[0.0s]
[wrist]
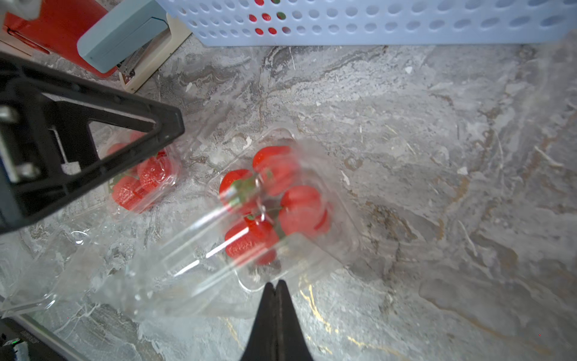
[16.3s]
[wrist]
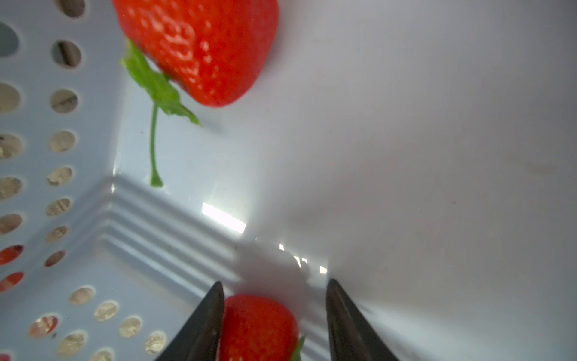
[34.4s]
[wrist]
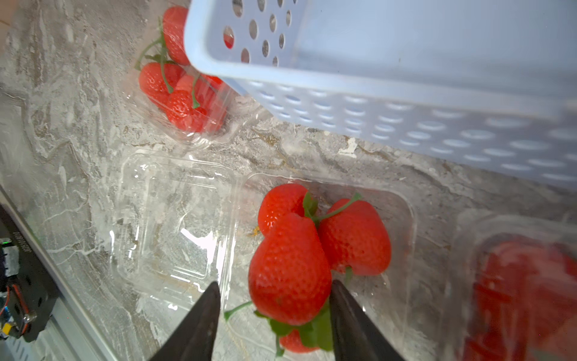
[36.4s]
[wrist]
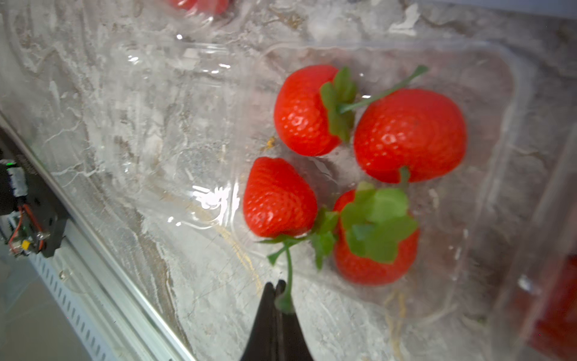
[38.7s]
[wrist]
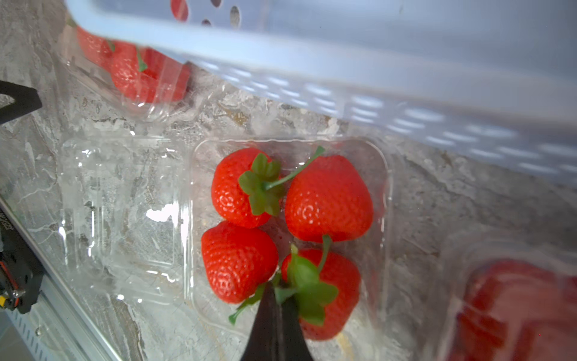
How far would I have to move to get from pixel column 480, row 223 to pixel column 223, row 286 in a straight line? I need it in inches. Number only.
5
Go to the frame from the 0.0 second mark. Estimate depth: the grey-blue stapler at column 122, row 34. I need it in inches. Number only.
9
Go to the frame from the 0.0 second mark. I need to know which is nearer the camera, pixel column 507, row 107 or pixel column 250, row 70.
pixel column 507, row 107
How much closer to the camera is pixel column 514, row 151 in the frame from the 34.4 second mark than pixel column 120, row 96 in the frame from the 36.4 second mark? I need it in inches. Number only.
4
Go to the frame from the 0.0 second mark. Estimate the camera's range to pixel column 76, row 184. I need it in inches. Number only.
4
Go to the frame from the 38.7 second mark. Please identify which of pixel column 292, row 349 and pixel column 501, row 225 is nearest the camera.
pixel column 292, row 349
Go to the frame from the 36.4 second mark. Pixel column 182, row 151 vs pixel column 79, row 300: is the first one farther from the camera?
nope
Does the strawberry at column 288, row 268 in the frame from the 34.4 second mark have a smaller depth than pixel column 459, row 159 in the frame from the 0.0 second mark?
yep
